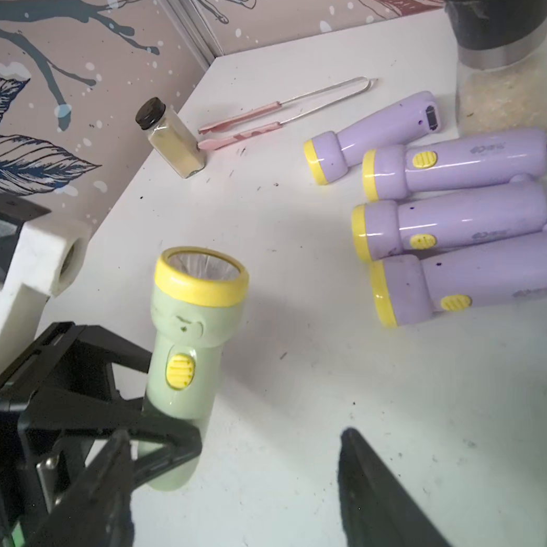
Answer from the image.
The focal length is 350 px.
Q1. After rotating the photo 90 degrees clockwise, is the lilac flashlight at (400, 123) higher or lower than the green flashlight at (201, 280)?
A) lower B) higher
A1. A) lower

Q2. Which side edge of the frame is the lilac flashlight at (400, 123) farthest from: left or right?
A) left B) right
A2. A) left

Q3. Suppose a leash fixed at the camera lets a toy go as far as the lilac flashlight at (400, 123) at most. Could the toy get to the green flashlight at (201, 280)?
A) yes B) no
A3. A) yes

